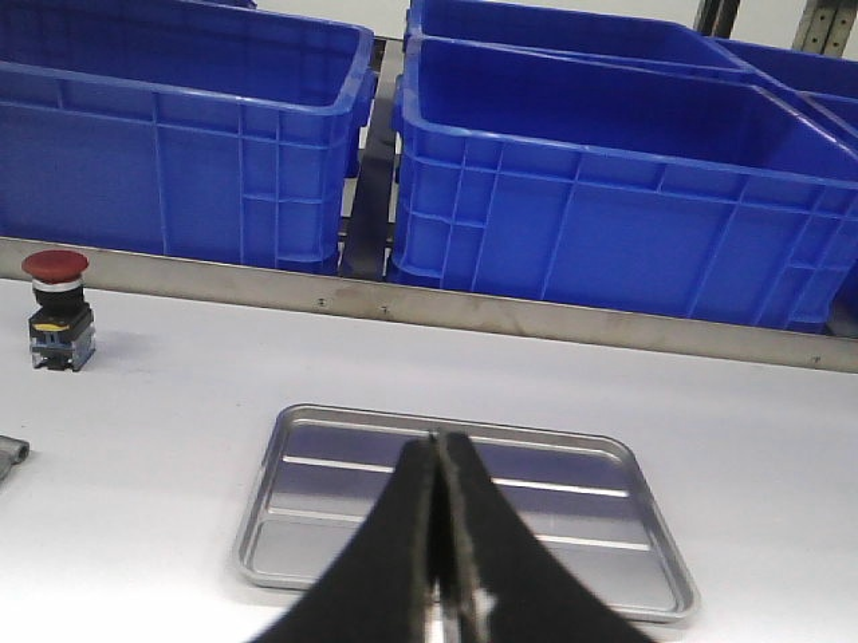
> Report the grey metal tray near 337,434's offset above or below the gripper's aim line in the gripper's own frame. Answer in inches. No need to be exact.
down by 6 inches
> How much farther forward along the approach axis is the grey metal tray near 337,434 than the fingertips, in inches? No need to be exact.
11 inches
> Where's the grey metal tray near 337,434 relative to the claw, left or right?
left
